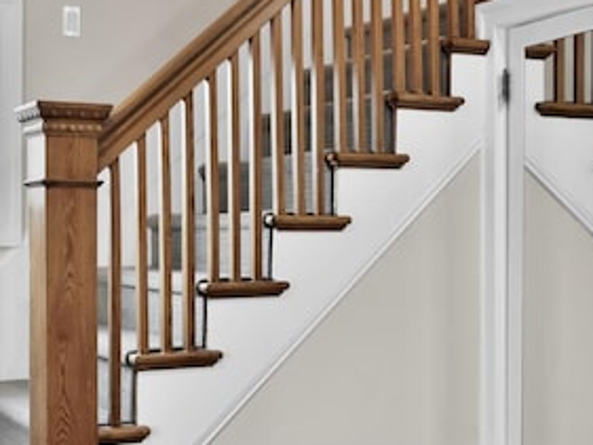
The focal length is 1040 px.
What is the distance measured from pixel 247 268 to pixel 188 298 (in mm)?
327

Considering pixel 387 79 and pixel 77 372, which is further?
pixel 387 79

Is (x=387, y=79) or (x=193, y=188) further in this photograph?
(x=387, y=79)

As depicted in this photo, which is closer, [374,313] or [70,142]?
[70,142]

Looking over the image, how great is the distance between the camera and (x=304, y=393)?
3.24 m

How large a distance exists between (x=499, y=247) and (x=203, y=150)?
1.45 metres

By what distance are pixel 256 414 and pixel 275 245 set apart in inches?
20.5

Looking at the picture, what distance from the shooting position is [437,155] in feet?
11.5

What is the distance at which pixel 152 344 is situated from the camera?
3.23 m

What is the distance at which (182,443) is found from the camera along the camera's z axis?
9.88 feet

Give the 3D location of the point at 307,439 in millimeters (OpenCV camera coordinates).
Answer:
(33, 680, 3244)

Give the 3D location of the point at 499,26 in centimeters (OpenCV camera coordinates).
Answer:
(66, -65, 359)

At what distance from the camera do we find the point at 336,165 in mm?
3326

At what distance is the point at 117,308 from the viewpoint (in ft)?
9.46

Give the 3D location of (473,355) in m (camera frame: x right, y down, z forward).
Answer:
(0.59, 0.45, 3.57)

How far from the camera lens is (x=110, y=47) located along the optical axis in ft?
13.3

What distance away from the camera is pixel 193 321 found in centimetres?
306

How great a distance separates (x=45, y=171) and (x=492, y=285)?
1574 mm

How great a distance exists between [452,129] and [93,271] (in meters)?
1.34

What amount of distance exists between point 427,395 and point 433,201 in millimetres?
641

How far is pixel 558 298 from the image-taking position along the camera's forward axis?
10.8 ft
